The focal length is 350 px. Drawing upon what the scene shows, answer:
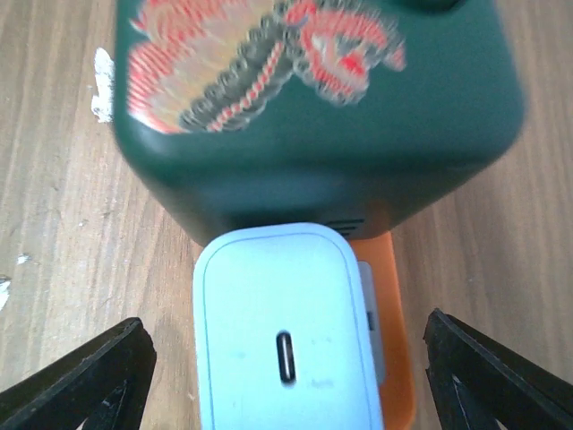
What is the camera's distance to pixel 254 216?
0.06 m

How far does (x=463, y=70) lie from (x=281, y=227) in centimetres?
3.5

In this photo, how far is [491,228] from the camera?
13.9 cm

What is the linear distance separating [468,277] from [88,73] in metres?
0.17

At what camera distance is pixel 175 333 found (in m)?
0.12

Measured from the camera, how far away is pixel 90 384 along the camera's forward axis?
0.219 ft

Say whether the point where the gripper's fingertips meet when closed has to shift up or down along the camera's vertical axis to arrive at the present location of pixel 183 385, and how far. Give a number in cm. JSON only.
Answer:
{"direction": "down", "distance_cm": 2.5}

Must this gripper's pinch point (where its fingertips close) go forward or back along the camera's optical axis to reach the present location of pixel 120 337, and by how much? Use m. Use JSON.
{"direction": "back", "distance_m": 0.018}

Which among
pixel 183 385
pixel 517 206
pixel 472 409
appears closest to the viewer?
pixel 472 409

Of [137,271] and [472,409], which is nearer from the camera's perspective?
[472,409]

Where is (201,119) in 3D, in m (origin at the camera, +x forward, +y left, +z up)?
(0.041, 0.010, 0.011)

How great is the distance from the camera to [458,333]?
0.253 feet

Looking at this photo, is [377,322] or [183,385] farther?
[183,385]

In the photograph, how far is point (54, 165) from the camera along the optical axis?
0.14m

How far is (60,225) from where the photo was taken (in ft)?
0.42

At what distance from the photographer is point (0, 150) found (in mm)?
135

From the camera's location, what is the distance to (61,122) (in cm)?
13.9

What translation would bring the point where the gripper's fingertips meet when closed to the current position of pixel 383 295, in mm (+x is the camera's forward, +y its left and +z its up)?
(4, -27, 10)

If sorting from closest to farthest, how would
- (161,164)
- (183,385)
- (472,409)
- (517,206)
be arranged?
(161,164) → (472,409) → (183,385) → (517,206)

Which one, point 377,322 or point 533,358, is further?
point 533,358

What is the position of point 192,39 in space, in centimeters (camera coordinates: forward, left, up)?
(4.4, 1.2, 2.2)

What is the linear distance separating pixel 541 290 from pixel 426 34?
0.425 ft

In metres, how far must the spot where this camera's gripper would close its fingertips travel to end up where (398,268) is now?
0.06

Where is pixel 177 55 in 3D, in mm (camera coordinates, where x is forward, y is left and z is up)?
(43, 14, 20)

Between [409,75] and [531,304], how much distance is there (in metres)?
0.13

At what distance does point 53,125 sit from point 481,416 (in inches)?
6.70

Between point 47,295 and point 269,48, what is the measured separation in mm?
125
